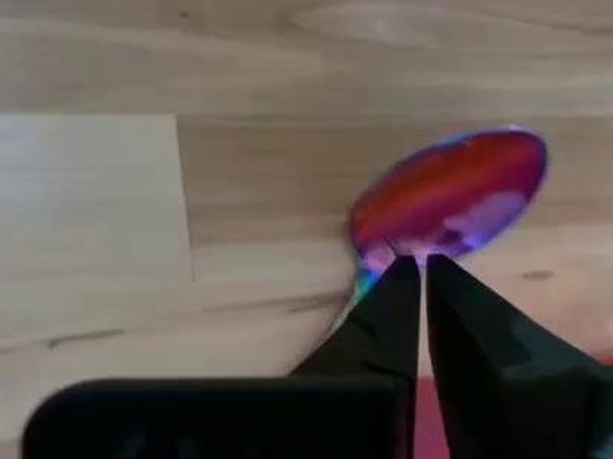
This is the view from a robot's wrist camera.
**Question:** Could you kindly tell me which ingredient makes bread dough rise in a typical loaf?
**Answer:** Yeast

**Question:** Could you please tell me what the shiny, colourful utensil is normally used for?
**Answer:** It is normally used for eating, stirring or scooping food.

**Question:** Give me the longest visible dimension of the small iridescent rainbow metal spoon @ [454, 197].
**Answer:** 55 millimeters

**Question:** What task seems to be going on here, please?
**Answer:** Picking up or placing a spoon

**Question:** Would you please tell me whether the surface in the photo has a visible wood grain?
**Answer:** Yes, it does.

